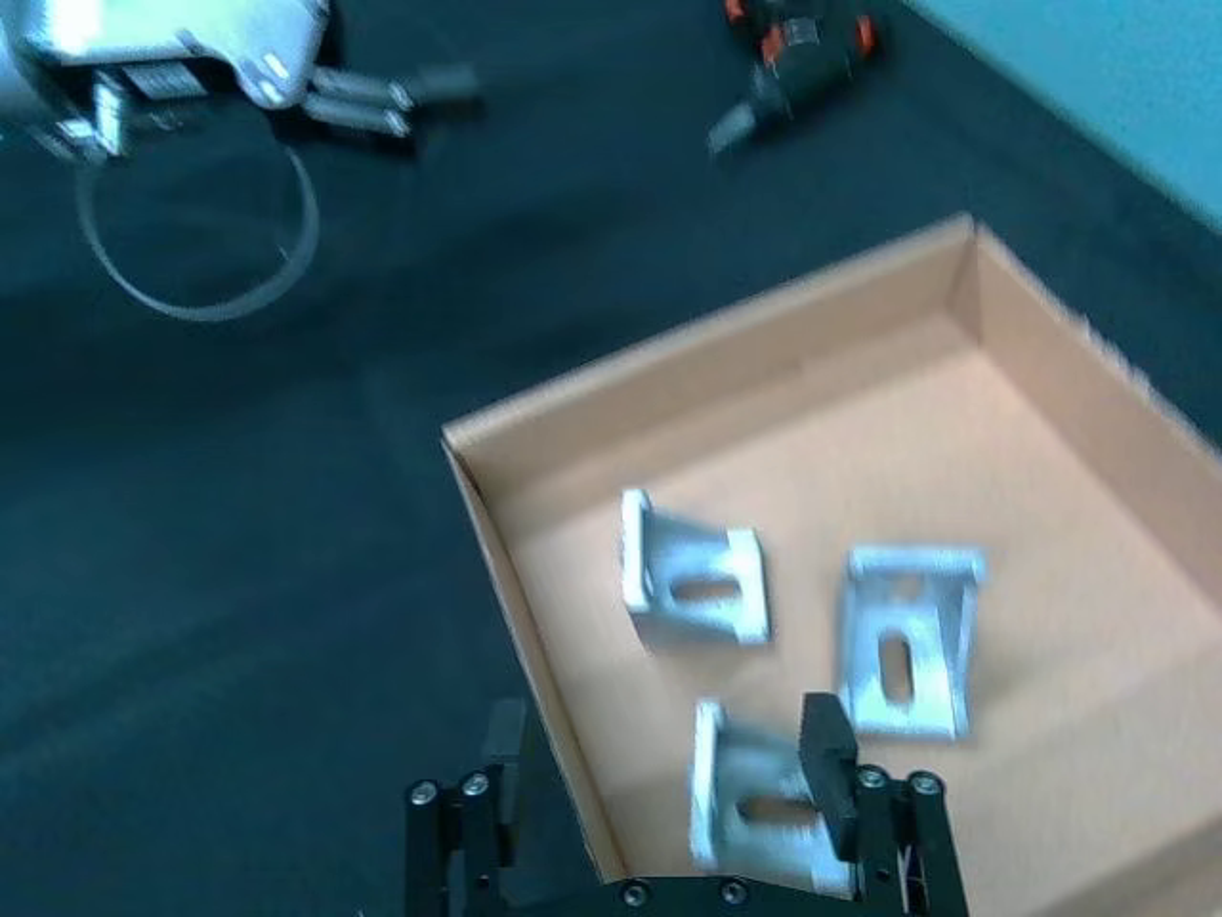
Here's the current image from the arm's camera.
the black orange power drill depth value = 35.2 centimeters
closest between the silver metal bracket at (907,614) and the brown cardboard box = The silver metal bracket
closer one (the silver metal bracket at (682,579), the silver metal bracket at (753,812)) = The silver metal bracket at (753,812)
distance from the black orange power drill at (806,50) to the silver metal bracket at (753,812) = 33.0 centimeters
